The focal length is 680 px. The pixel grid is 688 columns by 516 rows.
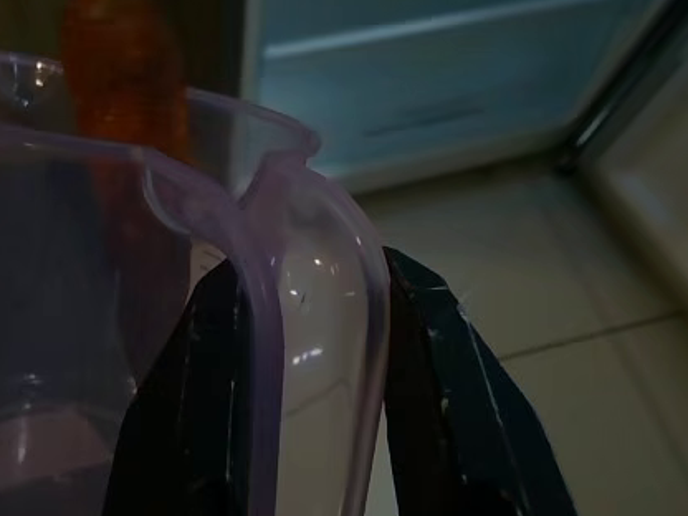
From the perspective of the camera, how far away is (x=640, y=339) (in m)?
0.88

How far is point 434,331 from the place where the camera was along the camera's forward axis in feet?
0.27

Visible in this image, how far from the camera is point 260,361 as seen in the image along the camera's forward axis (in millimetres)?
86

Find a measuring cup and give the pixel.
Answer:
(76, 343)

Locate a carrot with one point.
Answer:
(121,62)

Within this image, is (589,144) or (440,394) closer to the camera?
(440,394)

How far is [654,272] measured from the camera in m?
0.90

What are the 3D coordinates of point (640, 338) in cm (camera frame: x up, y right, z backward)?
(-9.7, 36.4, -87.8)

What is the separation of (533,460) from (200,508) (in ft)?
0.11

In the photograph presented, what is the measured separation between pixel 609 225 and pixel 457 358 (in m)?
0.93

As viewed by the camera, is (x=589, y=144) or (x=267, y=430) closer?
(x=267, y=430)

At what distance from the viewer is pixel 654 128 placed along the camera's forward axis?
833 mm

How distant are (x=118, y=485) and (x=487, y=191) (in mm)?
905

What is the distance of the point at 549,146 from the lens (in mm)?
960

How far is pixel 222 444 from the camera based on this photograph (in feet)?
0.22

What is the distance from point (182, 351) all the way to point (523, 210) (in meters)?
0.90

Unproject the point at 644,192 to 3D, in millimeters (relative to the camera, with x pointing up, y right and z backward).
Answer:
(83, 372, -875)

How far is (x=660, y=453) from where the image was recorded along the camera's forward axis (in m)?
0.81

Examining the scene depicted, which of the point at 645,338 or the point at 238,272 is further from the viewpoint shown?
the point at 645,338
